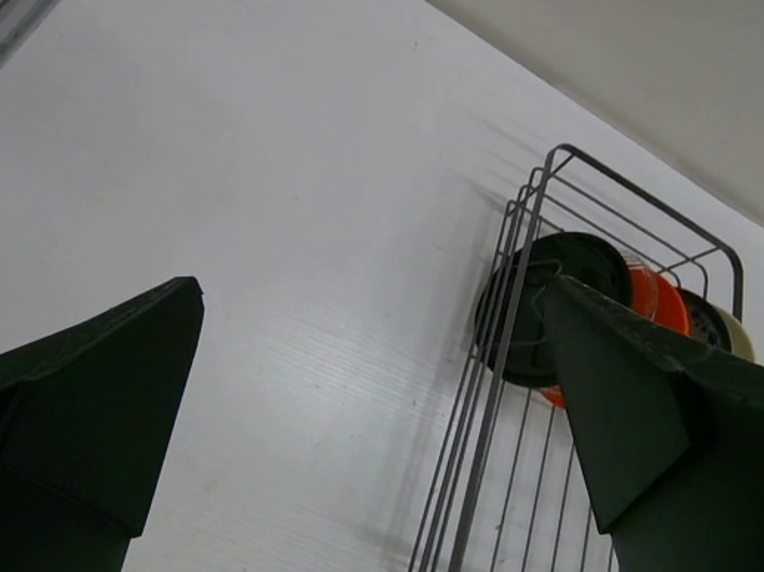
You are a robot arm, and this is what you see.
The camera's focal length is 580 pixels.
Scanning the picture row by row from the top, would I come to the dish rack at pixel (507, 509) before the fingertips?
no

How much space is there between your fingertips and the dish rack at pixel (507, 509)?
17.5 inches

